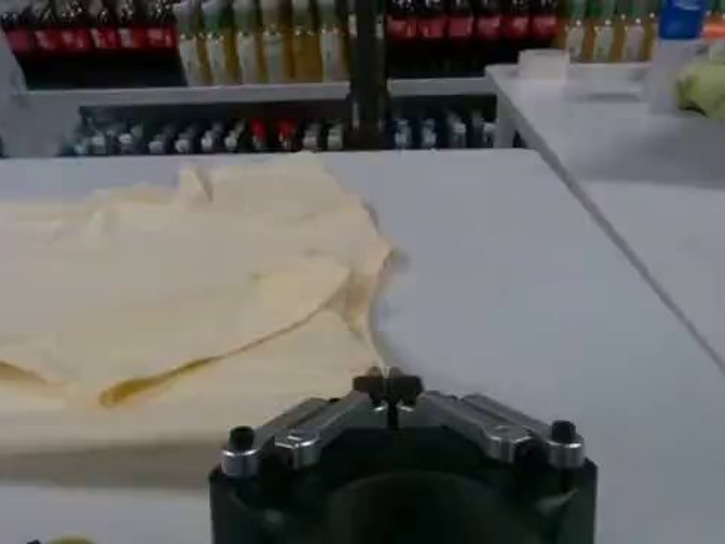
less depth (the point at (321, 24) vs the point at (262, 324)) ... point at (262, 324)
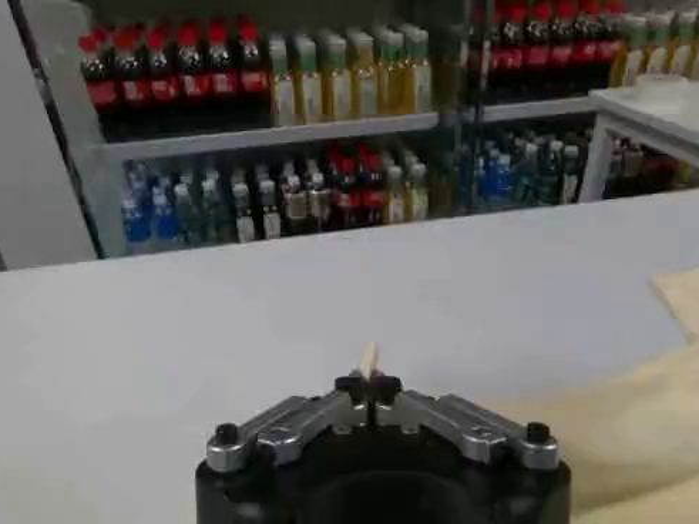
less depth (the point at (457, 241) vs the point at (57, 446)) ... point at (57, 446)
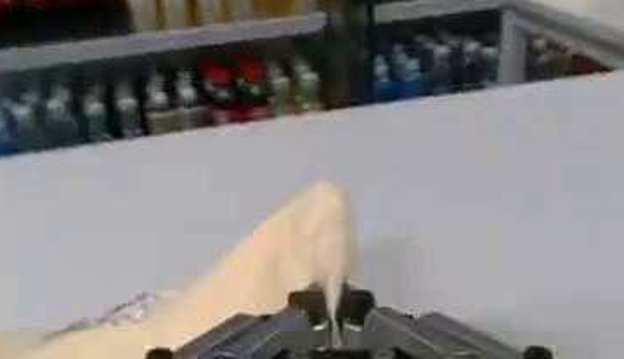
less depth (the point at (397, 117) vs the point at (439, 85)) ... point at (397, 117)
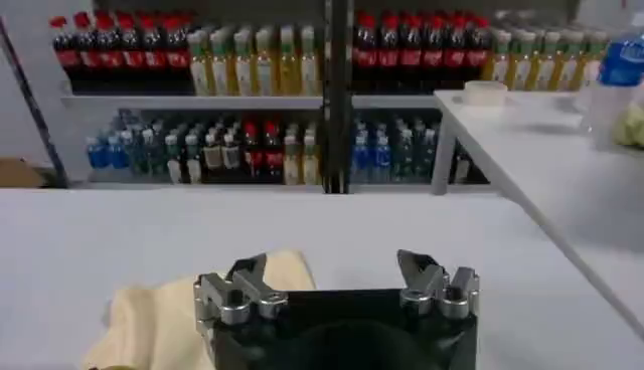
less depth (the point at (113, 211) vs the point at (543, 36)) ... point at (113, 211)
